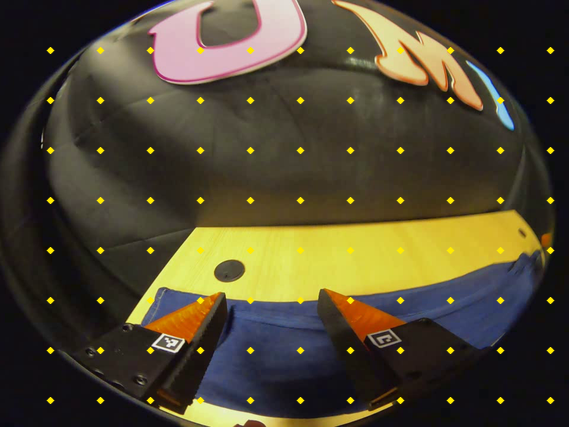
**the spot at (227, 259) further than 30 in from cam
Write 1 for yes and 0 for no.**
0

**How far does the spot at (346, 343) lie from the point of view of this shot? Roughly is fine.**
Roughly 3 in from the viewpoint.

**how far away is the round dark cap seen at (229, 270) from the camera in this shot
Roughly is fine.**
Around 12 in.

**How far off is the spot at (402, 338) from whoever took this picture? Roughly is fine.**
Around 2 in.

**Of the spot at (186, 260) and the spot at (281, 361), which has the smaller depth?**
It's the spot at (281, 361).

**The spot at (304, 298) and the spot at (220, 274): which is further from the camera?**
The spot at (220, 274) sits farther back.

